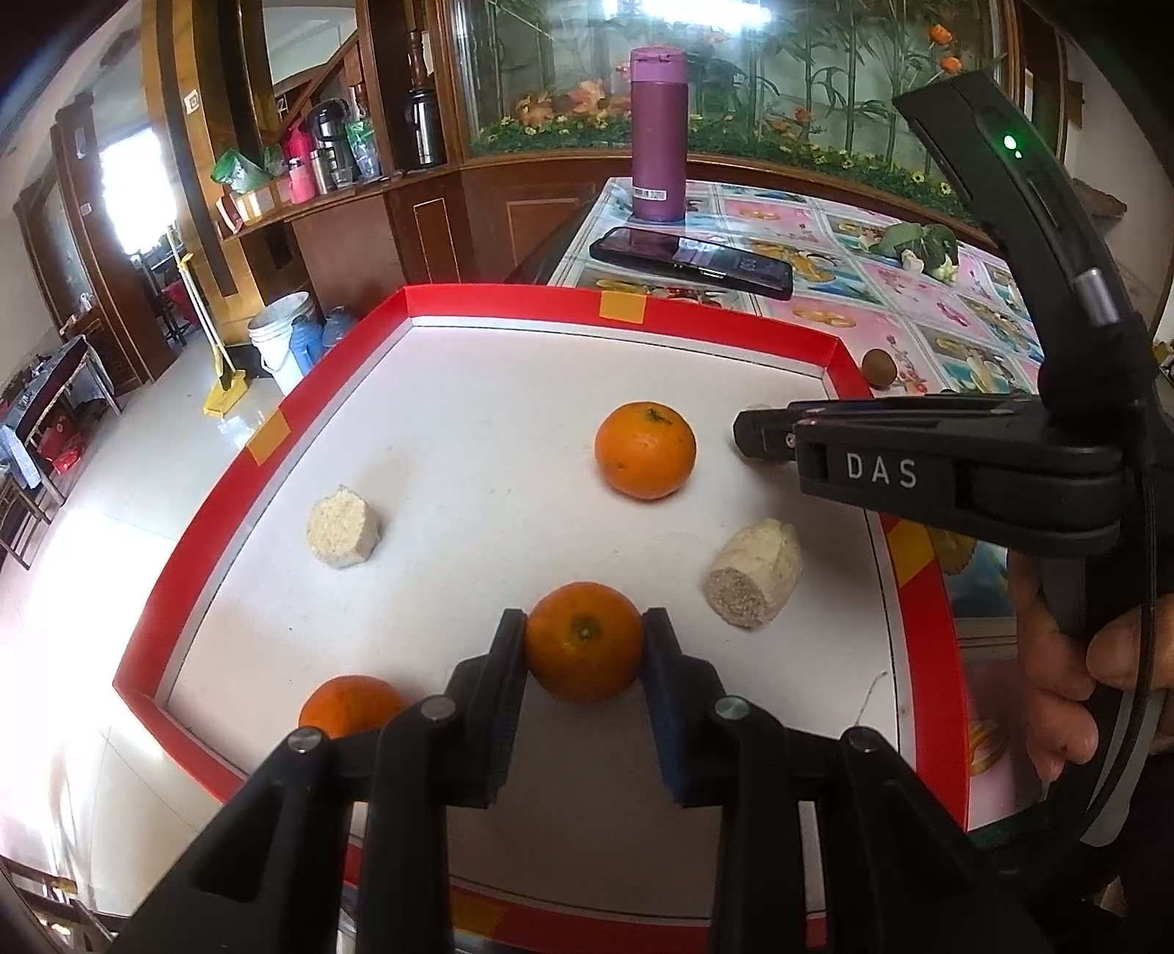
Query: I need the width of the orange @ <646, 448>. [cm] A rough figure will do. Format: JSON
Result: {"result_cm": 3}
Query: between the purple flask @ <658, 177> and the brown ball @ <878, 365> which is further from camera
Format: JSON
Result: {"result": "purple flask"}
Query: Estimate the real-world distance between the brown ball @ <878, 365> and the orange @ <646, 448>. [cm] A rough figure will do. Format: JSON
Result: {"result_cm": 19}
